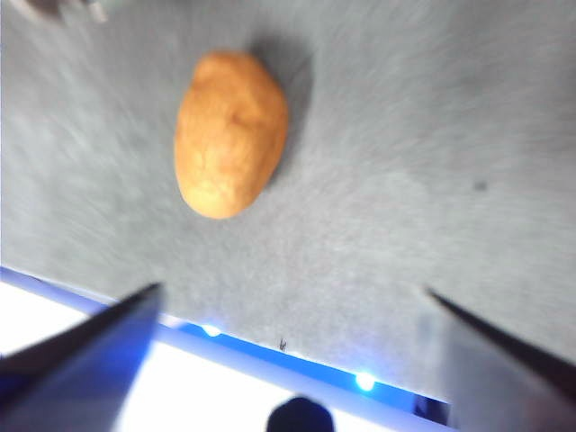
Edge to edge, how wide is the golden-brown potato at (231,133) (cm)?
6.2 cm
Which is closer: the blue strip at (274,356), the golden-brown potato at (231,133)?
the golden-brown potato
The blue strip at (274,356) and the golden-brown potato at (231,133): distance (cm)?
16.4 cm
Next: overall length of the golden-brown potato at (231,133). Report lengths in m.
0.093 m
